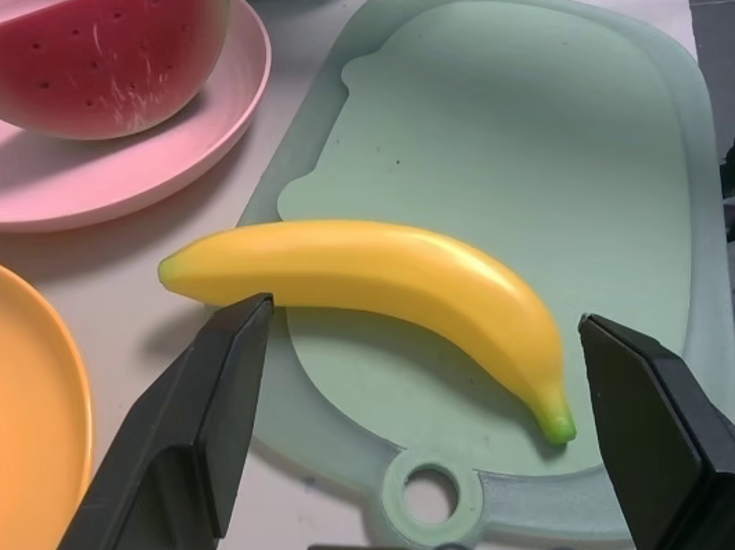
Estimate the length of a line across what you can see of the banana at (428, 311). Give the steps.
Physical span ≈ 13.0 cm
Edge pixels: (228, 231), (562, 364)
Span in pixels = √((562 - 228)² + (364 - 231)²) = 360 px
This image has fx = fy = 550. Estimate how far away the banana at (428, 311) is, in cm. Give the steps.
Distance = focal length × physical span / span in pixels = 550 × 13.0 / 360 = 19.9 cm
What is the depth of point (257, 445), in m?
0.194
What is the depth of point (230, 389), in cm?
9.5
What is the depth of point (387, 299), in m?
0.201
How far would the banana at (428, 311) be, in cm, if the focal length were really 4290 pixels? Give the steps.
Distance = focal length × physical span / span in pixels = 4290 × 13.0 / 360 = 154.9 cm
